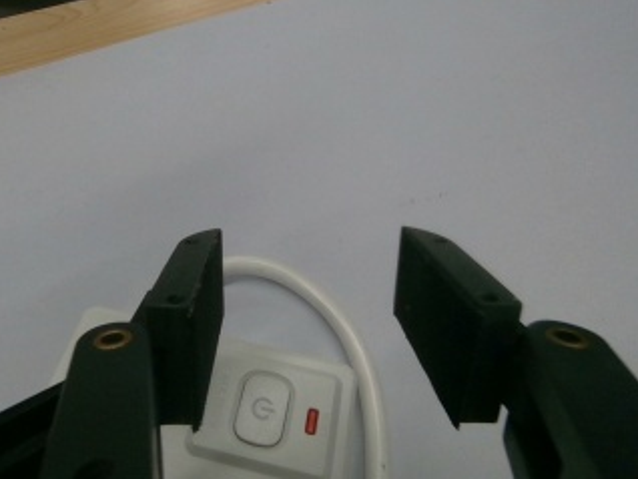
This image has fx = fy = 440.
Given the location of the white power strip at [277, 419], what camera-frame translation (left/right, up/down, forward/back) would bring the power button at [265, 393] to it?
3 mm right, 6 mm down and 4 mm back
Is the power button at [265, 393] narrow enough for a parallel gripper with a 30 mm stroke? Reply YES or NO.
YES
